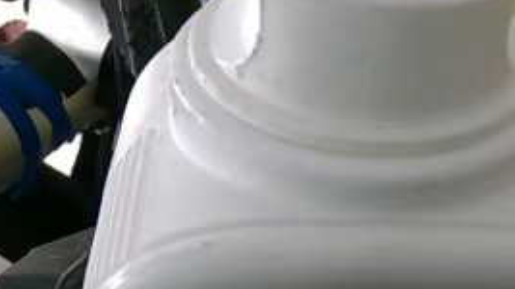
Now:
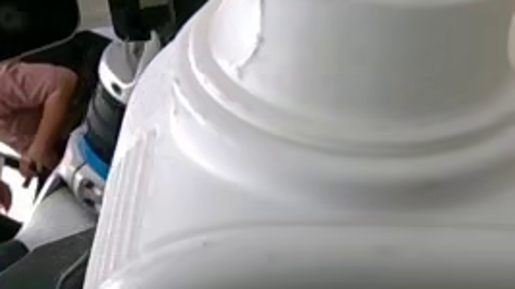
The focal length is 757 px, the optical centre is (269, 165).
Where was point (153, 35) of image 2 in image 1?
out of view
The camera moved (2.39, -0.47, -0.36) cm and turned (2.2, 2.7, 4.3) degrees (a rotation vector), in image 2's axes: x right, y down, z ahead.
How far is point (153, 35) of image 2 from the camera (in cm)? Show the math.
Match in image 1: out of view, so can't triangulate
Depth by eye ≈ 23.2 cm
